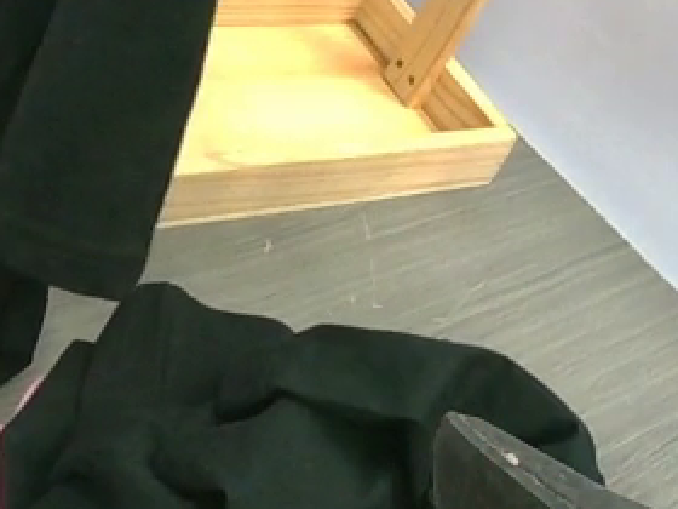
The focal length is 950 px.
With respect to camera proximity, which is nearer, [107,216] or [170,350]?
[107,216]

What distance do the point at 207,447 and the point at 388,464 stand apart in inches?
2.62

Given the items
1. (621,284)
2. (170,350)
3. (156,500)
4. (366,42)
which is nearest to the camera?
(156,500)

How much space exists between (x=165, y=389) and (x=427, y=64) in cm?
54.8

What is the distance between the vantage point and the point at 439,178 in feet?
2.630

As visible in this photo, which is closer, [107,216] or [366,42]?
[107,216]

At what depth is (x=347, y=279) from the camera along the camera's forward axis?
0.699 m

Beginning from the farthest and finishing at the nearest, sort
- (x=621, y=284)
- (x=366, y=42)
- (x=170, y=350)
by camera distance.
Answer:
1. (x=366, y=42)
2. (x=621, y=284)
3. (x=170, y=350)

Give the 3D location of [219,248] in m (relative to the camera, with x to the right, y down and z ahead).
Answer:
(-0.086, -0.004, 0.674)

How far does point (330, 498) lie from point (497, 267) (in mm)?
478

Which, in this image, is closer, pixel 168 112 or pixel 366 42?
pixel 168 112

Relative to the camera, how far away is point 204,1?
1.013ft

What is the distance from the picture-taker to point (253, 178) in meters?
0.678

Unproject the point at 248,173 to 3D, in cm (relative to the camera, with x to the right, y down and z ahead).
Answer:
(-6.5, -5.7, 67.2)

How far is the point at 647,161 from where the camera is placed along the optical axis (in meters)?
0.911

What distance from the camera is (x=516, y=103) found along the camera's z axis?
99.8 centimetres

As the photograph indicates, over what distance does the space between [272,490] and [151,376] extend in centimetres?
8.9

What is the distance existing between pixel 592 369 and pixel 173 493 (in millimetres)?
484

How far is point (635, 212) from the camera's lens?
0.930 meters

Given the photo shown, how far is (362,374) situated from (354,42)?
0.631 meters

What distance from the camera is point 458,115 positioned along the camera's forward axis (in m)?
0.847

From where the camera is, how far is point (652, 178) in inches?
35.83

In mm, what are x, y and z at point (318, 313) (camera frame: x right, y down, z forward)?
(-16, 42, 665)
